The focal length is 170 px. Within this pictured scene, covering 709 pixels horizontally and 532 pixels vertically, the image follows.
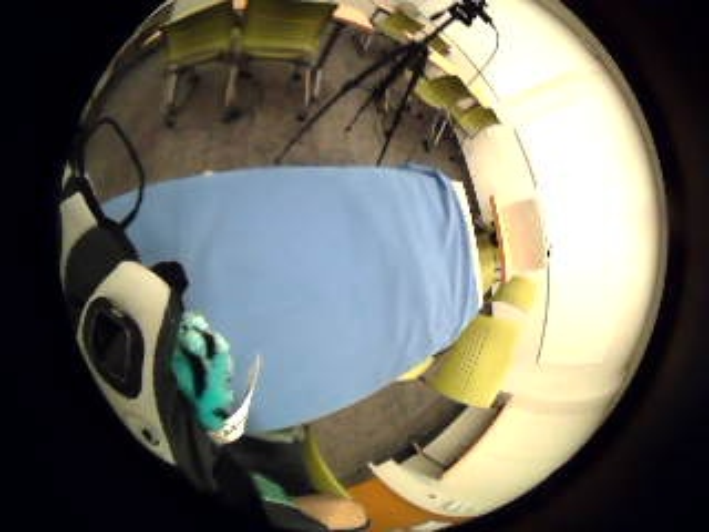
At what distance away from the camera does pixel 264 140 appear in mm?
869

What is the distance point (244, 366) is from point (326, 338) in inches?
5.24

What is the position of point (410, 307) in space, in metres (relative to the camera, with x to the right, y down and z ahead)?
(0.105, 0.104, 0.327)

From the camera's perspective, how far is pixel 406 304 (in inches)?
12.67

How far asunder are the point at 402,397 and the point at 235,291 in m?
1.92

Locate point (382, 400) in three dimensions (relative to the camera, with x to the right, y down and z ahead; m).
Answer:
(0.213, 1.387, 1.276)

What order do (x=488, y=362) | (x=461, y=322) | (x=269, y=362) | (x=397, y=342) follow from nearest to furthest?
1. (x=269, y=362)
2. (x=397, y=342)
3. (x=461, y=322)
4. (x=488, y=362)

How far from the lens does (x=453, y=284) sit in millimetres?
406

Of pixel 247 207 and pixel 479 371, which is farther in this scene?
pixel 479 371

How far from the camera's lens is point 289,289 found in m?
0.22

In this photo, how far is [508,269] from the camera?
2.543ft

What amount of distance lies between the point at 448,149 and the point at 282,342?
2574mm

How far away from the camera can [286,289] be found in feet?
0.72

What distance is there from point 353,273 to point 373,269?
0.130ft

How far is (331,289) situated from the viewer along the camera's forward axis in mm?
252

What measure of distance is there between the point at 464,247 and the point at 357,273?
352 millimetres

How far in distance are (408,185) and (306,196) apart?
0.23 m

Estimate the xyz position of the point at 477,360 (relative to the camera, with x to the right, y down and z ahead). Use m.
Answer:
(0.615, 0.546, 0.662)

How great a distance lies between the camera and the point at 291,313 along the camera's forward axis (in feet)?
0.72

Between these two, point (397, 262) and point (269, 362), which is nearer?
point (269, 362)

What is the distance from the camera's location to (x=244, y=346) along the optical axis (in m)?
0.18

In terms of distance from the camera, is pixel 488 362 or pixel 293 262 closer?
pixel 293 262

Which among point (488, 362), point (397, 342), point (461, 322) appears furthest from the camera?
point (488, 362)
